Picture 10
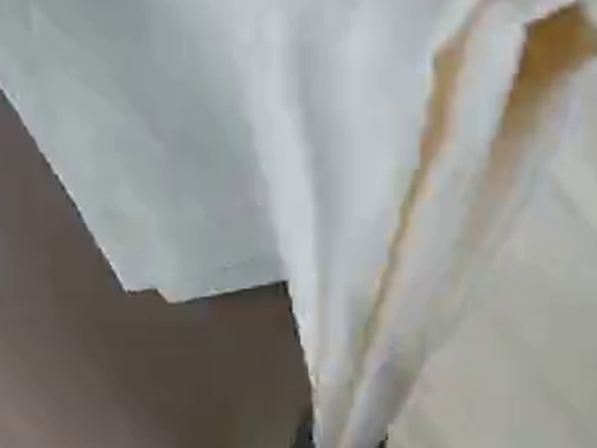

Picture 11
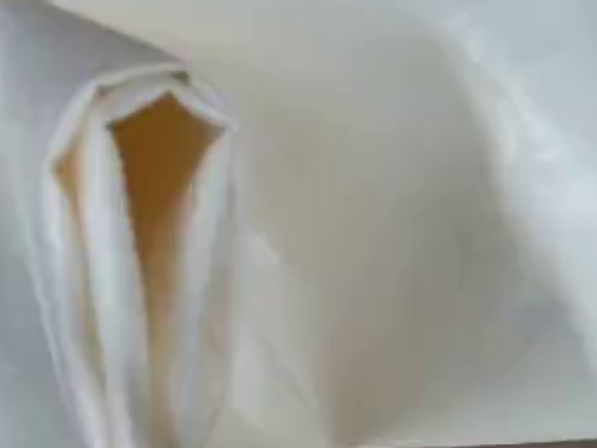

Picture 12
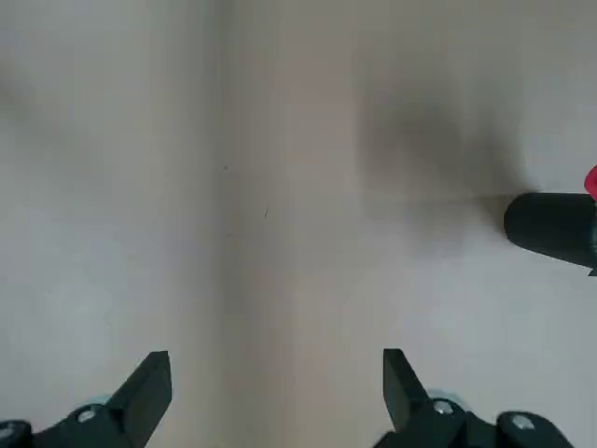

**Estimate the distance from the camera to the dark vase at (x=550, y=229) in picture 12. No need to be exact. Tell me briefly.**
484 millimetres, roughly.

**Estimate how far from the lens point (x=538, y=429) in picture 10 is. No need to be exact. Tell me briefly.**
Approximately 331 millimetres.

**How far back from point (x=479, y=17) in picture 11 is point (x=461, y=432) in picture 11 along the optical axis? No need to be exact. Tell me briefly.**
It's 69 millimetres deeper.

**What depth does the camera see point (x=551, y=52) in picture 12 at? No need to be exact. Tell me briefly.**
The depth is 582 millimetres.

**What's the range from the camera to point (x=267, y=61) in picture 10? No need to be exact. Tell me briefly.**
147 millimetres or so.

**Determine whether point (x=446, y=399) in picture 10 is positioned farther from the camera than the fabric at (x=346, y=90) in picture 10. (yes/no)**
Yes.

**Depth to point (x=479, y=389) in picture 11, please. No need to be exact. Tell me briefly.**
I'd estimate 303 millimetres.

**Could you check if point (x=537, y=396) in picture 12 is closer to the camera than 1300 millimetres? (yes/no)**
Yes.

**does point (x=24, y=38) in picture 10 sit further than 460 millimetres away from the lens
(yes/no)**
No.

